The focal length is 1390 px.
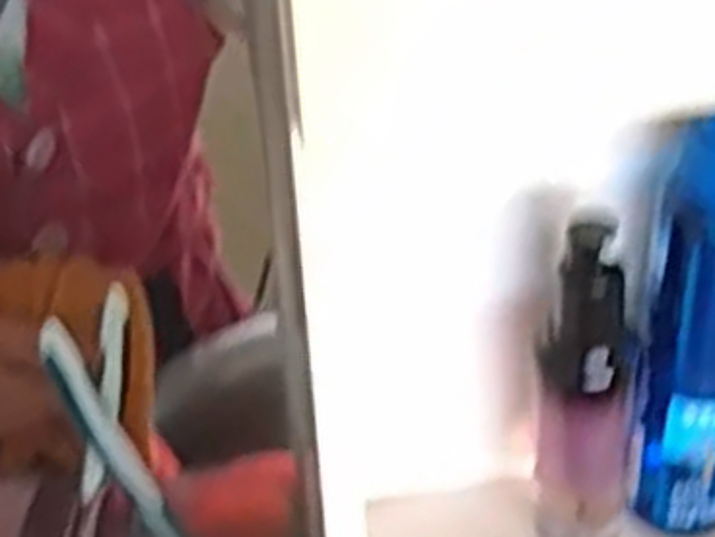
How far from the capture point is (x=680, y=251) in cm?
39.8

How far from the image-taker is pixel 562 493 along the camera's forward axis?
43.6 centimetres

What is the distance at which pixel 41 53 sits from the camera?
0.772m

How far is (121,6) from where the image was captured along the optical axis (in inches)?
31.23

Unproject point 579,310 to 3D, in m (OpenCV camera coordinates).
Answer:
(0.065, 0.012, 0.403)

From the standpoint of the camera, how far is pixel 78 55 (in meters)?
0.781

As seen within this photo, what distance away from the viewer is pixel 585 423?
0.423 metres

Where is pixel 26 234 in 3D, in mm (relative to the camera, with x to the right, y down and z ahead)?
(-186, -18, 796)

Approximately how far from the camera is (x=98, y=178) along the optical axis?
80.8cm

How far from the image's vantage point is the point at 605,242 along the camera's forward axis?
1.271 feet

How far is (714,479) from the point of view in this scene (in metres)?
0.445

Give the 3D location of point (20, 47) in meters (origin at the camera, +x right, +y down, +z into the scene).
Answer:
(-0.180, -0.117, 0.768)

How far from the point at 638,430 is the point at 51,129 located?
1.459 ft
